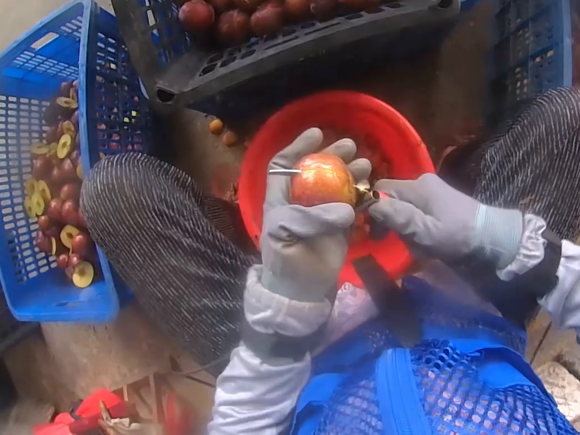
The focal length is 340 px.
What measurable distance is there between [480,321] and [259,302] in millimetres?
240

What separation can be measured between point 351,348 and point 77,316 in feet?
1.64

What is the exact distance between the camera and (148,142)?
679mm

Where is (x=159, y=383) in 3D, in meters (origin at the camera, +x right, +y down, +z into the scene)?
(-0.384, 0.443, 0.821)

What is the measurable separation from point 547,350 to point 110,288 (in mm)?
920

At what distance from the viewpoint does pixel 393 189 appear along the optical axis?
0.27 metres

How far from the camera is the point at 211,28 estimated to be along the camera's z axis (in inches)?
17.33

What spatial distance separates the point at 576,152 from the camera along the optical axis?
0.23 meters

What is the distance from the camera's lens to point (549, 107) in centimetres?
24.8

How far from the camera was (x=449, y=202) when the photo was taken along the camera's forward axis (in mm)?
259

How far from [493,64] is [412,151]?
0.40 metres

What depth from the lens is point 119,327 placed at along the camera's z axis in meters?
0.84

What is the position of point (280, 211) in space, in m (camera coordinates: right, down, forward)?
(-0.007, -0.004, 0.244)

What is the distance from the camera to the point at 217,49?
0.45 metres

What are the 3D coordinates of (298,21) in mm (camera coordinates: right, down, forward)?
(-1, -278, 434)

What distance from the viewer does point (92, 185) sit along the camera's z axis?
304 mm
